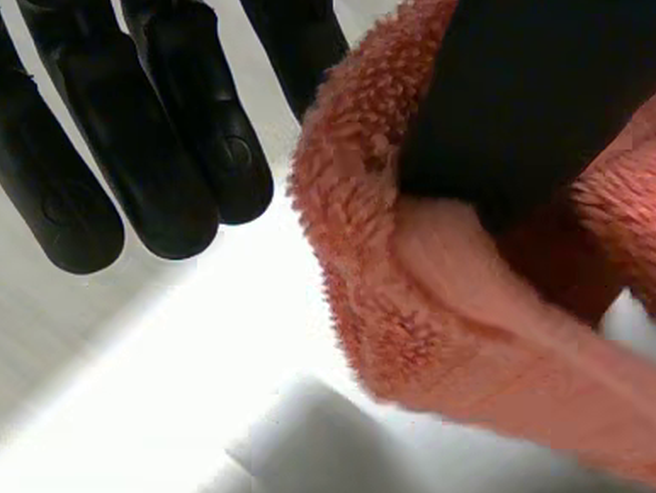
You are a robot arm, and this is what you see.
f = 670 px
Compare pixel x=84, y=439 with pixel x=257, y=116: which one is closer to the camera?
pixel x=84, y=439
depth from camera for pixel x=36, y=378
513mm
Find the depth of pixel x=55, y=388.
515mm
Between pixel x=84, y=439 and pixel x=36, y=378, how far is it?
110mm
What's the distance from my viewpoint to pixel x=172, y=412?
404mm
